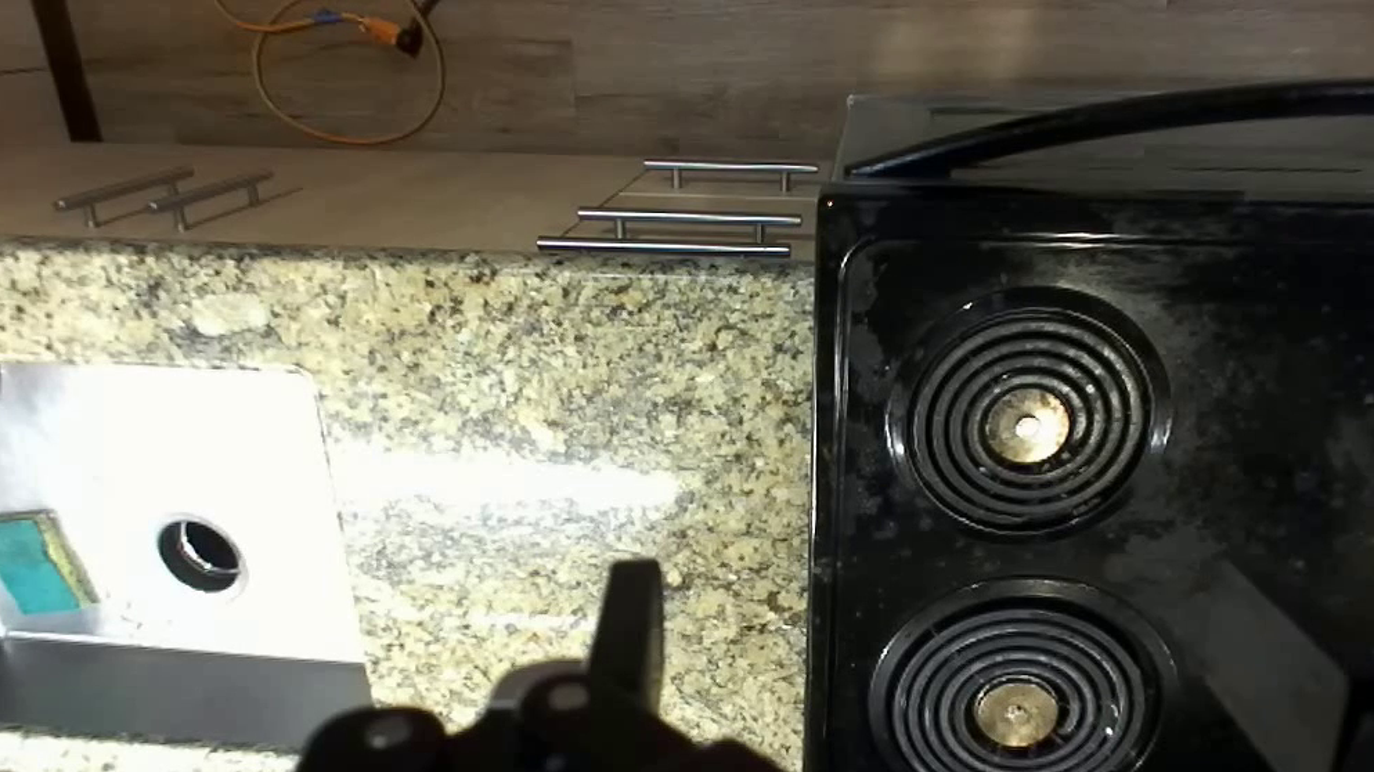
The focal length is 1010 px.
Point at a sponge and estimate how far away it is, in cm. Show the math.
Location: (26, 561)
Opposite edges: (5, 514), (63, 613)
Apparent size = sqrt((63 - 5)**2 + (613 - 514)**2) = 115 px
Real size ~ 11.8 cm
Depth = focal length * real size / apparent size = 1010 * 11.8 / 115 = 103.6 cm
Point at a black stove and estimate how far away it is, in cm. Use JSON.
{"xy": [1313, 388], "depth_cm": 67.1}
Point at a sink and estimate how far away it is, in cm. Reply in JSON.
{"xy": [137, 469], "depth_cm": 100.4}
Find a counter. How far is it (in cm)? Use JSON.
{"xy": [552, 375], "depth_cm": 76.5}
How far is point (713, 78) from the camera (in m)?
1.474
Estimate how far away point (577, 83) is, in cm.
149.8
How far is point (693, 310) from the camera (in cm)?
73.2
